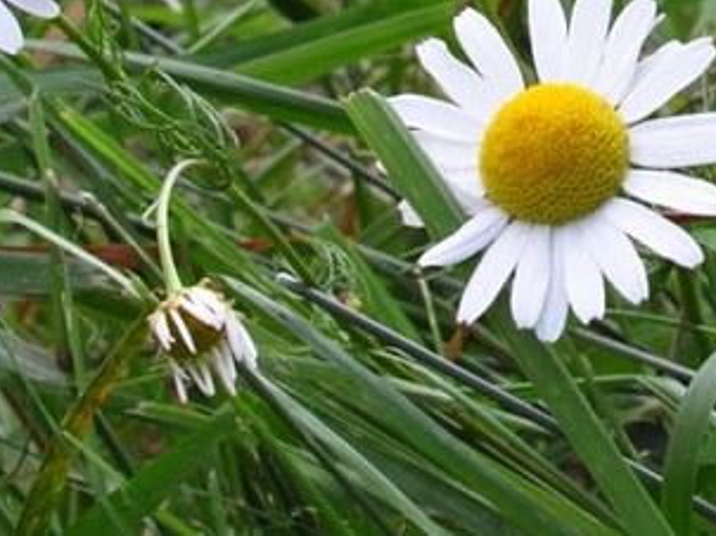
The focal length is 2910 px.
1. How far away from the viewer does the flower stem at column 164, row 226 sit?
28.8 cm
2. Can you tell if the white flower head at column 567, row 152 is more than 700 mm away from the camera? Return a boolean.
false
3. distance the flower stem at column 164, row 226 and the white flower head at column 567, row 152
4.1 cm
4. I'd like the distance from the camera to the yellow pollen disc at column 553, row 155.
28.8 cm
